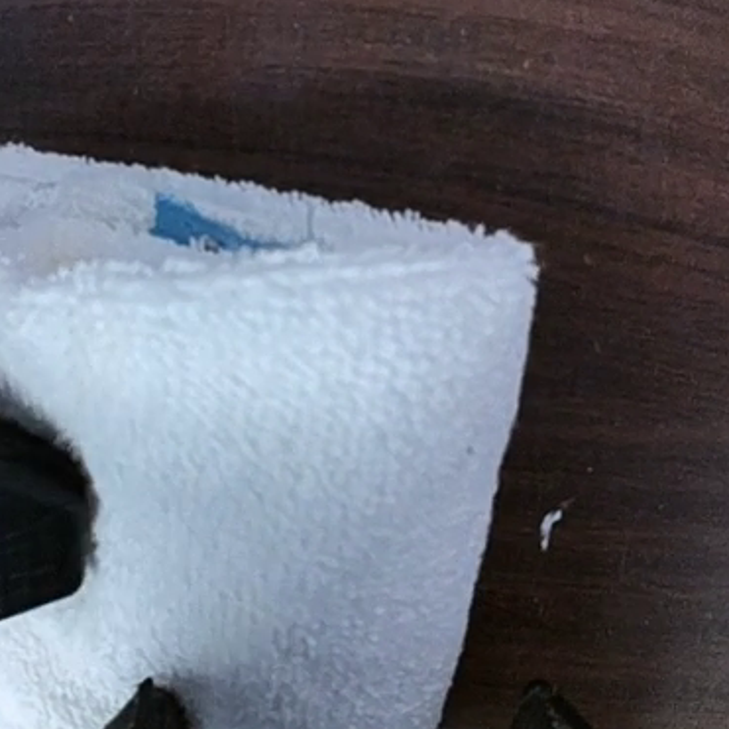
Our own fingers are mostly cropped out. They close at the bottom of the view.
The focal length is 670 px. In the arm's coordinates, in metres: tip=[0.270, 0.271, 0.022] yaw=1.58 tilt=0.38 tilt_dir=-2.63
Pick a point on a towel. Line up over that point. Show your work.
Towel: pixel (274, 374)
Where the gripper would land: (345, 718)
Offset right in the image ≈ -0.001 m
Offset up in the image ≈ 0.055 m
Image right, in the arm's axes = (cos(yaw), sin(yaw)) = (cos(1.58), sin(1.58)) = (-0.009, 1.000)
Image up, in the arm's axes = (-sin(yaw), cos(yaw)) = (-1.000, -0.009)
Move = offset right × image right + offset up × image up = -0.001 × (-0.009, 1.000) + 0.055 × (-1.000, -0.009) = (-0.055, -0.001) m
Goal = tip + move = (0.270, 0.271) + (-0.055, -0.001) = (0.215, 0.270) m
Distance to move = √((-0.055)² + (-0.001)²) = 0.055 m
Lined up already (within 0.02 m)? 0.055 ≥ 0.02, so no
